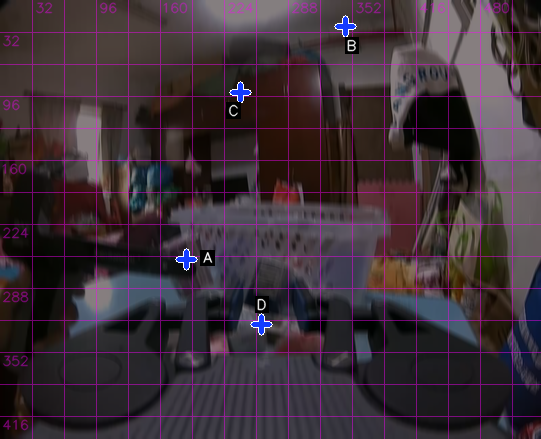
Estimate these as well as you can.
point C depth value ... 274 centimetres.
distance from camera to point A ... 25 centimetres.
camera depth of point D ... 23 centimetres.
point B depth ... 241 centimetres.
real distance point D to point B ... 360 centimetres.
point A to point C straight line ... 300 centimetres.
